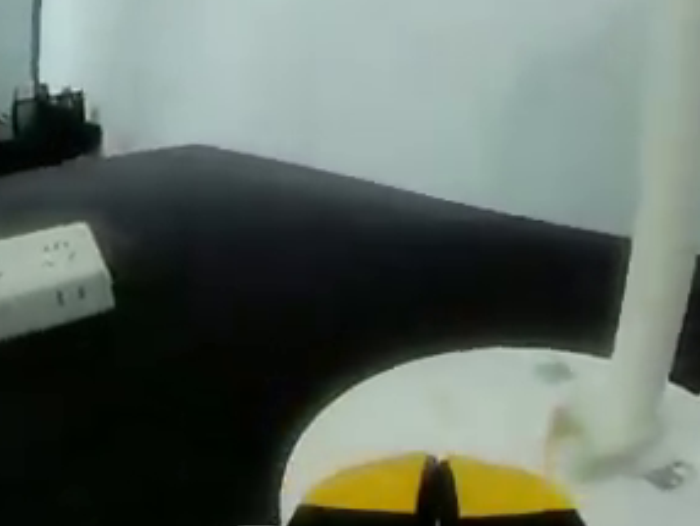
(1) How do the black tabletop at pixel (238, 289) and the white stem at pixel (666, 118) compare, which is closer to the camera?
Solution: The white stem.
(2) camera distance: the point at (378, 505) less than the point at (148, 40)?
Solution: Yes.
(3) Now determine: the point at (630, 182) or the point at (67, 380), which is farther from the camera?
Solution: The point at (630, 182).
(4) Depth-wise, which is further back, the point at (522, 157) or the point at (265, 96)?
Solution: The point at (265, 96).
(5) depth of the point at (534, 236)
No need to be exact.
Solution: ~15 inches.
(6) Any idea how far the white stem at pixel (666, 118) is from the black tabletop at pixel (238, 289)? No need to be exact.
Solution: ~10 inches.
